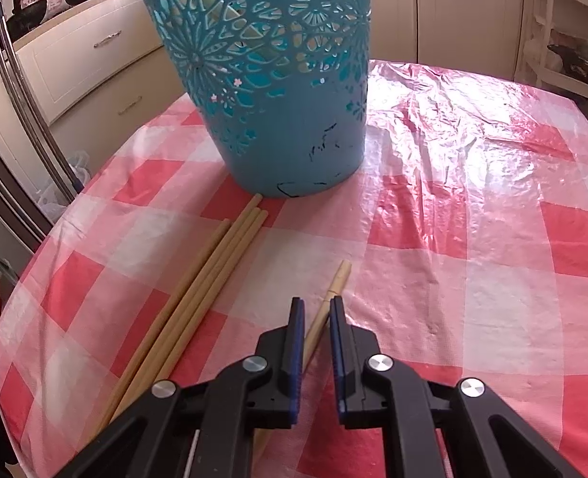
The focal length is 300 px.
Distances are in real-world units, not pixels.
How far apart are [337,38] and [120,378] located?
0.642ft

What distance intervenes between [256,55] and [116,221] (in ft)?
0.561

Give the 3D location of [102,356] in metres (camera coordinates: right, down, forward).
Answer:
(-0.110, 0.066, 0.131)

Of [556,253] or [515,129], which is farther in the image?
[515,129]

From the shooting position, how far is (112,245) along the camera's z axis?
18.7cm

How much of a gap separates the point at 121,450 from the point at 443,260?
15.0cm

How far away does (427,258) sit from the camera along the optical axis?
0.135 m

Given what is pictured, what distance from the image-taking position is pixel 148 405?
0.199 feet

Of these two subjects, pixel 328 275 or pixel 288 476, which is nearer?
pixel 288 476

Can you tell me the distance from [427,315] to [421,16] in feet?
3.378

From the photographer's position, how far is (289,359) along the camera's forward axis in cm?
8.3

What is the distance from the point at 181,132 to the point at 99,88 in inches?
39.74

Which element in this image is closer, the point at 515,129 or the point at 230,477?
the point at 230,477

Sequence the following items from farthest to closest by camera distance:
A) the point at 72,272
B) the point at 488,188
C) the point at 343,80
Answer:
the point at 72,272 → the point at 488,188 → the point at 343,80

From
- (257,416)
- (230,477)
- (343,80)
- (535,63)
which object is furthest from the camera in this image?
(535,63)

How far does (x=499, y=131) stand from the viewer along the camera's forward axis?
0.611 feet

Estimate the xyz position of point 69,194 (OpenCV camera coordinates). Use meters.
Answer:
(-0.502, -0.094, 0.508)

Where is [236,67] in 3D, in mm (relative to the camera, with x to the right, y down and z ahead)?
(-26, -74, 111)

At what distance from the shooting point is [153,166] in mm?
242

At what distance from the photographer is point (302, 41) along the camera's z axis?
10.4cm

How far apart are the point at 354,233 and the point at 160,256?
4.64 inches

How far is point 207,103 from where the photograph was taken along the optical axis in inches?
5.32

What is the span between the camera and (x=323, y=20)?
9.9 centimetres
